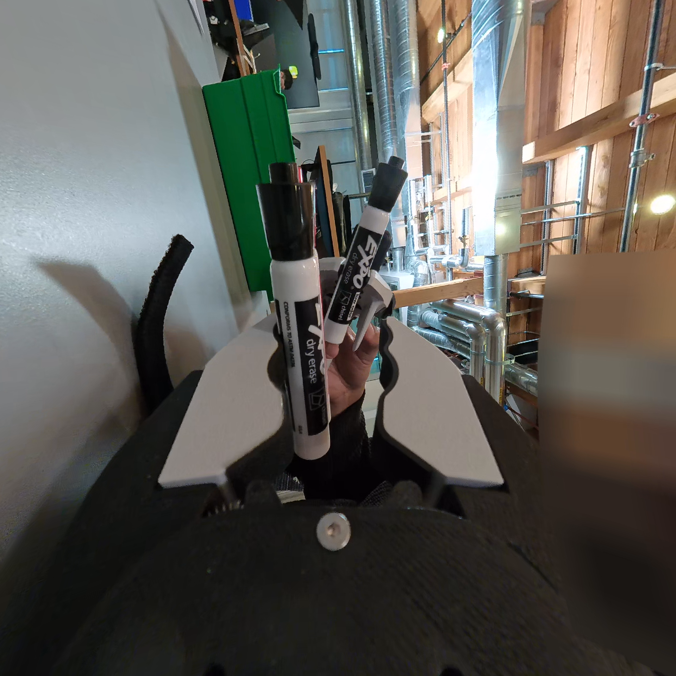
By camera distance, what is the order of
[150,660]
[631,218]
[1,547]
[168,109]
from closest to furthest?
[150,660] → [1,547] → [168,109] → [631,218]

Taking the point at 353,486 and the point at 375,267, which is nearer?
the point at 375,267

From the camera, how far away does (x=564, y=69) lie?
8.337 feet

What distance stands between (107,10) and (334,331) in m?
0.214

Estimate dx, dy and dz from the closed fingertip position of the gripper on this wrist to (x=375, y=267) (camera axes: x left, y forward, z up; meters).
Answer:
(-0.045, 0.184, 0.073)

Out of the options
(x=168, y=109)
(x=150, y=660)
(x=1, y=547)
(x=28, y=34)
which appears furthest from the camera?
(x=168, y=109)

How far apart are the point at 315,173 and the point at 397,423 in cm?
200.1

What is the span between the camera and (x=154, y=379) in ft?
0.388

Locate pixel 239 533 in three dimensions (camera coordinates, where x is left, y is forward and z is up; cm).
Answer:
(1.7, 5.0, -3.4)

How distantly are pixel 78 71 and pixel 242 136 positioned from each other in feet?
1.018

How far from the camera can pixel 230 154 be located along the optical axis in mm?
385

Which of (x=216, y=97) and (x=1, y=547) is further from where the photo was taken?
(x=216, y=97)

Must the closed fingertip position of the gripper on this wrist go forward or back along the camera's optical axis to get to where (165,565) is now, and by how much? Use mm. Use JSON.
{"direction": "back", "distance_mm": 99}

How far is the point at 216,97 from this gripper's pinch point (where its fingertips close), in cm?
40.4

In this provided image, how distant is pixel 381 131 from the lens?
4.980 meters

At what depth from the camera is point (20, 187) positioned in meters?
0.080

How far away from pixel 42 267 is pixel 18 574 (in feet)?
0.250

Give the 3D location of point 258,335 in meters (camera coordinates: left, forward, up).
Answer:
(0.031, 0.111, 0.001)

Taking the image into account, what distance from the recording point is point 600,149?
2370mm

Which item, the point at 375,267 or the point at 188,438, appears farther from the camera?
the point at 375,267

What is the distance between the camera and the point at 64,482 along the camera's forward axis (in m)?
0.076

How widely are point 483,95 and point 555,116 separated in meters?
0.886

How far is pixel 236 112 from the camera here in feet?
1.218

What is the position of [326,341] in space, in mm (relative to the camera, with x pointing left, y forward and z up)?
(8, 206, -2)

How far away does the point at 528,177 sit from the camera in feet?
9.789

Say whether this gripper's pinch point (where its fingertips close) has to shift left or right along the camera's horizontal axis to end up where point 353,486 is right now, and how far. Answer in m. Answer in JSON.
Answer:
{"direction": "right", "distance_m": 0.024}

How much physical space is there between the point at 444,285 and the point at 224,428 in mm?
3410
